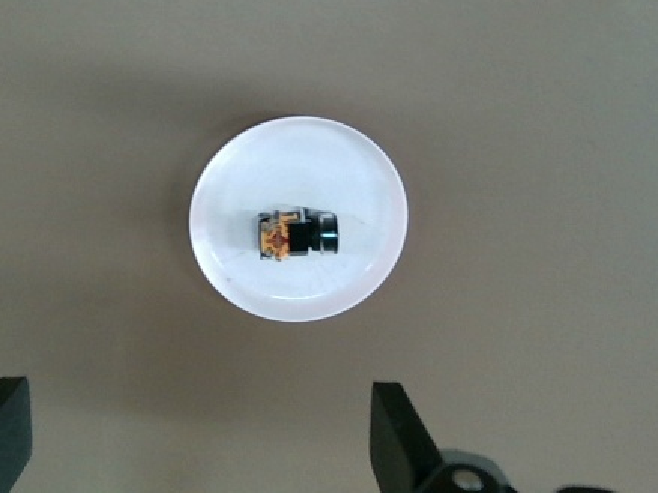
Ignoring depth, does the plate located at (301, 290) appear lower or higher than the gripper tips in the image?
The plate located at (301, 290) is higher in the image.

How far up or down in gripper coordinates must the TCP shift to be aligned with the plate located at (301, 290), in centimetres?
You'd move 7.8 cm down.

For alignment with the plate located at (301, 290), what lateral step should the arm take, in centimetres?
Best guess: 6.6 cm to the right.

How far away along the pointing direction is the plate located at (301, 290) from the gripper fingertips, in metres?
Roughly 0.354 m ahead of the tips.

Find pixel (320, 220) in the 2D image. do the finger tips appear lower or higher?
The finger tips are lower in the 2D image.

